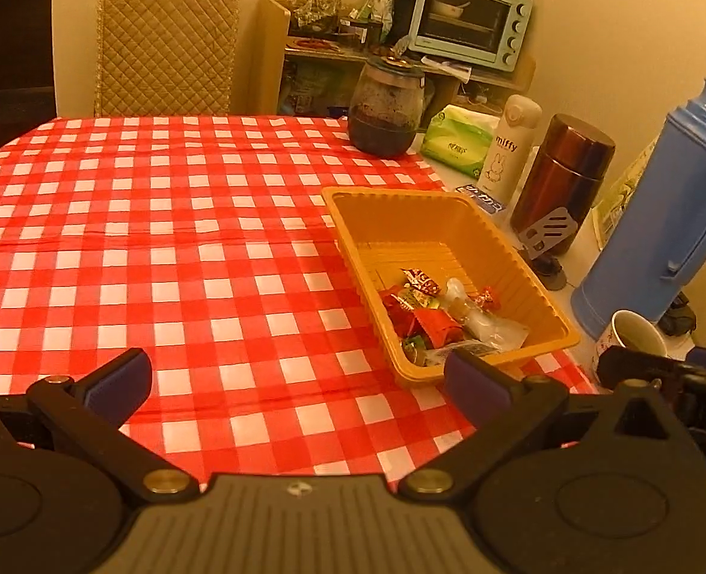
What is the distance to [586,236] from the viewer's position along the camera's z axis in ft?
2.448

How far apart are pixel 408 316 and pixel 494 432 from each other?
0.377 metres

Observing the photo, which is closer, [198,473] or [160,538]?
[160,538]

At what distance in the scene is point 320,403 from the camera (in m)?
0.382

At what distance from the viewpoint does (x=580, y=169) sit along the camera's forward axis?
0.579m

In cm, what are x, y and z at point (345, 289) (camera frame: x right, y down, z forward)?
(-0.8, 0.2, 49.9)

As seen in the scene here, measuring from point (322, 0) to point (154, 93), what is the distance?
60.5 centimetres

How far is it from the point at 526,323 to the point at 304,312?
0.246m

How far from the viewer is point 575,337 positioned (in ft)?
1.381

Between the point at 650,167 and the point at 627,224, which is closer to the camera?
the point at 650,167

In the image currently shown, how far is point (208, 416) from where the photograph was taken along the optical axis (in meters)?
0.345

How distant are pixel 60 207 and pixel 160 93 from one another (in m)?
0.869

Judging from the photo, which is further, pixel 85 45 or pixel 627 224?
pixel 85 45

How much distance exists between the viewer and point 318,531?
0.176 feet

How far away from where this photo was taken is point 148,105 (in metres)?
1.180

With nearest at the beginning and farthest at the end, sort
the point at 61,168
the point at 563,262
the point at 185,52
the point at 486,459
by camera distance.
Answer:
the point at 486,459 < the point at 61,168 < the point at 563,262 < the point at 185,52

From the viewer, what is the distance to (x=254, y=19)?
1.311m

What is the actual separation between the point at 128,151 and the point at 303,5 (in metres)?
0.914

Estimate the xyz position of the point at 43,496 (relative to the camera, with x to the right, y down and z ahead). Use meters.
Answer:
(-0.043, 0.032, 0.049)

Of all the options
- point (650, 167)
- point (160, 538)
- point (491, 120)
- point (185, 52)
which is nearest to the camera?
point (160, 538)

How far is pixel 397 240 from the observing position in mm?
582

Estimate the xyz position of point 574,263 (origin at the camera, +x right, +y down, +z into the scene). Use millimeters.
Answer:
(360, -30, 666)

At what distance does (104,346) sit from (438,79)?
134.8 cm
